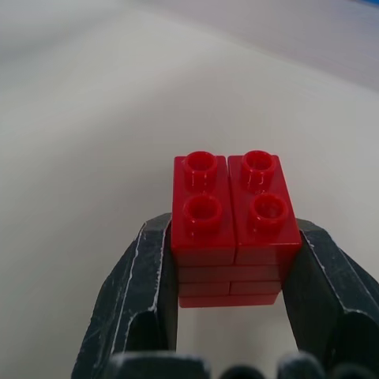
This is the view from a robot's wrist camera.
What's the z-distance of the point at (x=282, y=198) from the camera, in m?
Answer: It's about 0.074 meters away.
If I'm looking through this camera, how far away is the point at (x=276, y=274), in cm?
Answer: Approximately 8.2 centimeters.
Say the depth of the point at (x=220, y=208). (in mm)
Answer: Depth: 73 millimeters.
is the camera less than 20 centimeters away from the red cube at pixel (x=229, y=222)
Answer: Yep
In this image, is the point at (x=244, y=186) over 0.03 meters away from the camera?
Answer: Yep
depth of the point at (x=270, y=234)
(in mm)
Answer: Roughly 73 millimeters from the viewpoint.
